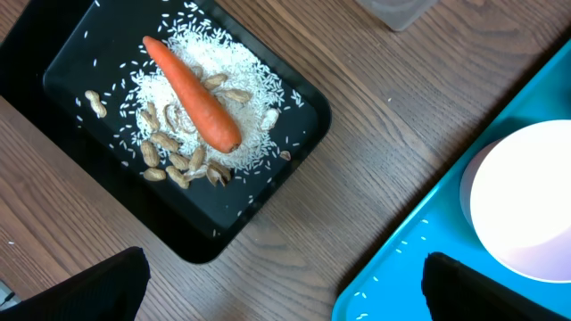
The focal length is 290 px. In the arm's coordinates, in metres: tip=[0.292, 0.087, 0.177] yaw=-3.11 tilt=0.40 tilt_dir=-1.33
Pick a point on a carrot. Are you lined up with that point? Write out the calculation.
Carrot: pixel (217, 127)
Spot straight below the gripper: (302, 185)
Error right in the picture: about -0.069 m
Error up in the picture: about 0.051 m
Picture right, in the arm's axes = (cos(yaw), sin(yaw)) = (cos(-3.11), sin(-3.11)) = (-1.000, -0.032)
Picture up, in the arm's axes = (-sin(yaw), cos(yaw)) = (0.032, -1.000)
Move = error right * picture right + error up * picture up = -0.069 * (-1.000, -0.032) + 0.051 * (0.032, -1.000) = (0.071, -0.049) m
Target = tip + move = (0.292, 0.087) + (0.071, -0.049) = (0.363, 0.038) m
Length of the move = sqrt(0.071^2 + (-0.049)^2) = 0.086 m
Lined up (within 0.02 m)? 0.086 >= 0.02, so no
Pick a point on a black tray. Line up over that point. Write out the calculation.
Black tray: pixel (48, 72)
Spot straight below the gripper: (302, 185)
Error right in the picture: about -0.257 m
Error up in the picture: about 0.108 m
Picture right, in the arm's axes = (cos(yaw), sin(yaw)) = (cos(-3.11), sin(-3.11)) = (-1.000, -0.032)
Picture up, in the arm's axes = (-sin(yaw), cos(yaw)) = (0.032, -1.000)
Move = error right * picture right + error up * picture up = -0.257 * (-1.000, -0.032) + 0.108 * (0.032, -1.000) = (0.260, -0.100) m
Target = tip + move = (0.292, 0.087) + (0.260, -0.100) = (0.552, -0.013) m
Length of the move = sqrt(0.260^2 + (-0.100)^2) = 0.279 m
Lined up already (within 0.02 m)? 0.279 >= 0.02, so no
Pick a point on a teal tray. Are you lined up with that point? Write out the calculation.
Teal tray: pixel (381, 297)
Spot straight below the gripper: (302, 185)
Error right in the picture: about 0.077 m
Error up in the picture: about -0.105 m
Picture right, in the arm's axes = (cos(yaw), sin(yaw)) = (cos(-3.11), sin(-3.11)) = (-1.000, -0.032)
Picture up, in the arm's axes = (-sin(yaw), cos(yaw)) = (0.032, -1.000)
Move = error right * picture right + error up * picture up = 0.077 * (-1.000, -0.032) + (-0.105) * (0.032, -1.000) = (-0.080, 0.103) m
Target = tip + move = (0.292, 0.087) + (-0.080, 0.103) = (0.212, 0.190) m
Length of the move = sqrt((-0.080)^2 + 0.103^2) = 0.130 m
Lined up (within 0.02 m)? 0.130 >= 0.02, so no
